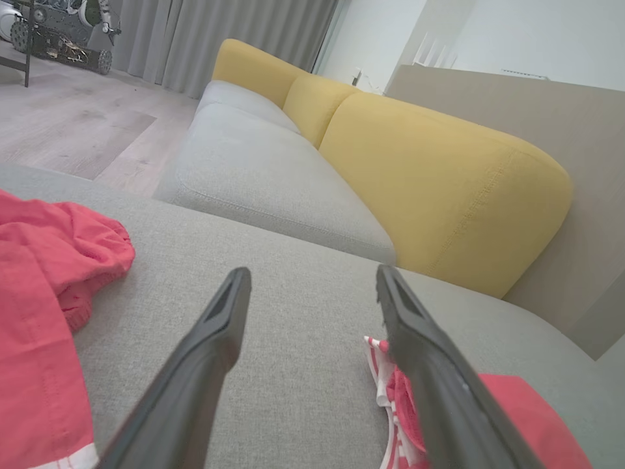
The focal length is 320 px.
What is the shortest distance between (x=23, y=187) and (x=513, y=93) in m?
1.284

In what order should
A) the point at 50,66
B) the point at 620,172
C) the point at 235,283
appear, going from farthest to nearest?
1. the point at 50,66
2. the point at 620,172
3. the point at 235,283

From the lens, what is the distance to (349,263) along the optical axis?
487mm

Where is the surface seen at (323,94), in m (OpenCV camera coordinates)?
(0.061, -0.788, 1.829)

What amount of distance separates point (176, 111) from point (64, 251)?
2.708 m

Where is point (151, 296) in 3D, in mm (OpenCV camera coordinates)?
(-136, 53, 264)

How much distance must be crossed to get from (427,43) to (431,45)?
2.6cm

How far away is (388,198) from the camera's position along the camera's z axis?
37.90 inches

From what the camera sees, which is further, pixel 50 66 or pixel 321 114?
pixel 50 66

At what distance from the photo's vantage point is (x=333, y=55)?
2929 mm

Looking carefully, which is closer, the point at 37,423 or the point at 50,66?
the point at 37,423

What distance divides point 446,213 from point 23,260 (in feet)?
2.447

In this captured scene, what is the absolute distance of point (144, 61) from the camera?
123.53 inches

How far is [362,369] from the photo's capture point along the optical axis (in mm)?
287

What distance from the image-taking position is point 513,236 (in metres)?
0.742

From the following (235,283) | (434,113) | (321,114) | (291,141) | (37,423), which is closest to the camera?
(235,283)

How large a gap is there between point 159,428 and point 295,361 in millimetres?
221

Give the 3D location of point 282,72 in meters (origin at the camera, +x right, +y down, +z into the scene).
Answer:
(-0.244, -1.310, 2.621)

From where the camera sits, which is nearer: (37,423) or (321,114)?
(37,423)

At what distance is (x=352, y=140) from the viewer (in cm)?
132.2

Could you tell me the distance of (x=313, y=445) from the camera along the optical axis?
209mm

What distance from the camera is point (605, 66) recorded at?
1.059 metres

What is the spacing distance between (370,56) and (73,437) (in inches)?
97.09
